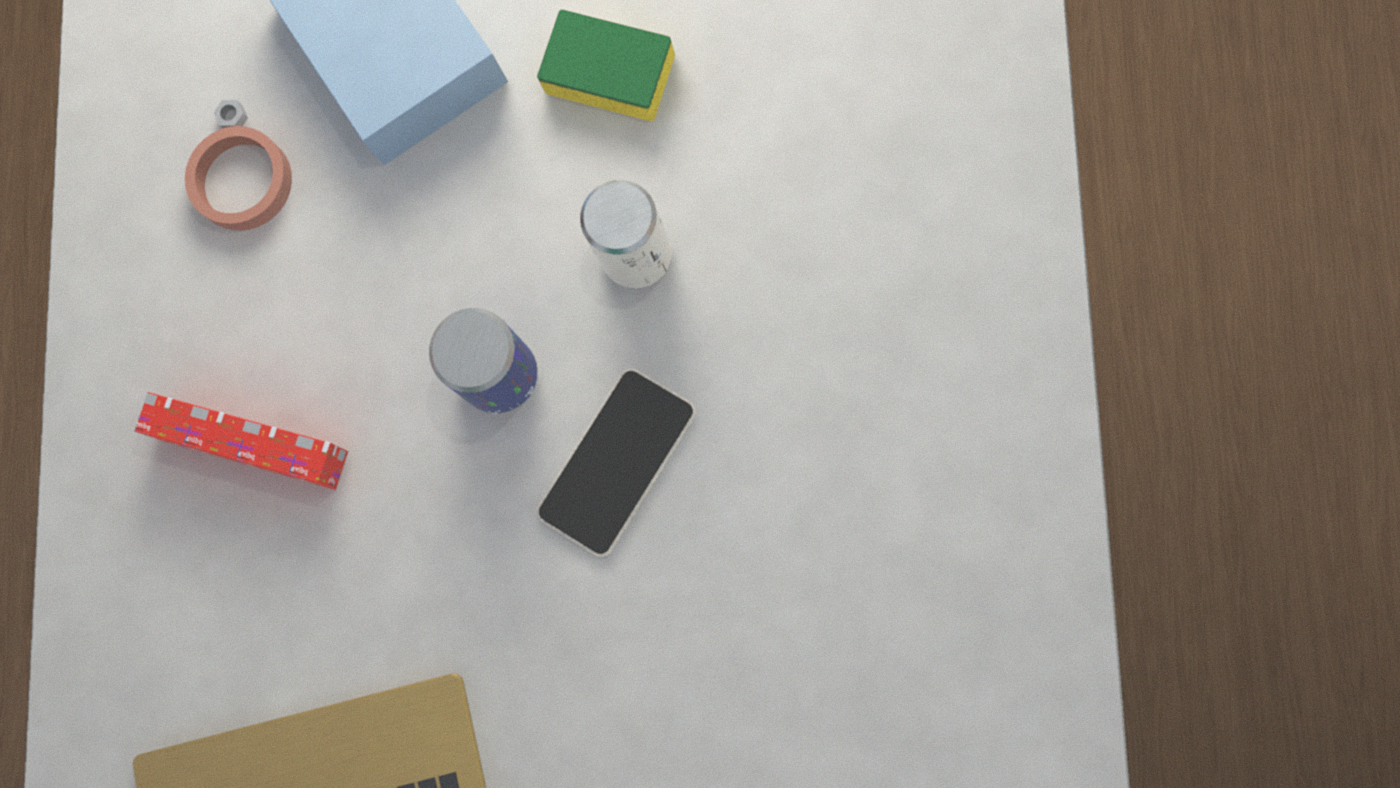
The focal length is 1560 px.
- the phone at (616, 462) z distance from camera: 1.40m
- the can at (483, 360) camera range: 1.32m
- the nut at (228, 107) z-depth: 1.50m
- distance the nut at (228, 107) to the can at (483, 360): 0.41m
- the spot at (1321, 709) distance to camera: 2.12m
